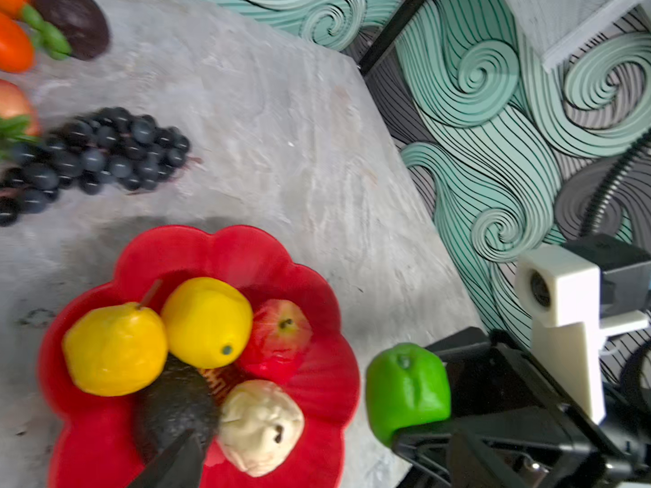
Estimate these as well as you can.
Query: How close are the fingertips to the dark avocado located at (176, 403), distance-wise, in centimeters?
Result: 16.1 centimeters.
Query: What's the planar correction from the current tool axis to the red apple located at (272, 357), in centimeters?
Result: 4.1 centimeters left, 8.8 centimeters down.
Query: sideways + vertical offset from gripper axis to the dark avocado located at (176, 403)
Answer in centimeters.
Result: 10.2 centimeters left, 8.7 centimeters down.
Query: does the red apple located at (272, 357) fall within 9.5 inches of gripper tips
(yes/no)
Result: Yes.
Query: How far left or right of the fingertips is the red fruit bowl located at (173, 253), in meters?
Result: 0.129 meters left.
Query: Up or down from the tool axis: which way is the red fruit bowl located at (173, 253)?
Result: Down.
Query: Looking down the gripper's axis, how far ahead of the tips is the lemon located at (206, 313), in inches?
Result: 5.0 inches.
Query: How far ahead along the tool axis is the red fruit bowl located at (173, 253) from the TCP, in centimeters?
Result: 18.3 centimeters.
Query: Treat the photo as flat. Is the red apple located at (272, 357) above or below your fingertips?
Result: Above.
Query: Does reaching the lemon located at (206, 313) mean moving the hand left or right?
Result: Left.
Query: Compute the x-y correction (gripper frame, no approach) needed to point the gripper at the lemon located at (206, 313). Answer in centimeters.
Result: 8.6 centimeters left, 4.3 centimeters down.
